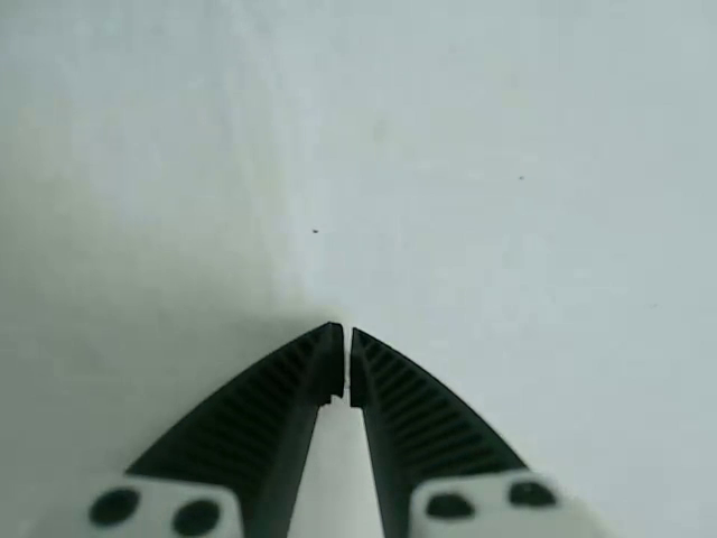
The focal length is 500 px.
In this picture, how far from the camera is point [245, 221] (inches)? Just the number. 4.7
In this picture, how far from the camera is point [573, 104] (inches)? Just the number. 5.3
In this picture, how far from the camera is point [24, 350] (inches)? Just the number. 4.3
In this picture, how far from the camera is point [170, 451] (inches)? Just the number. 3.4
In this picture, how far from the camera is point [657, 114] (inches)? Just the number. 5.5
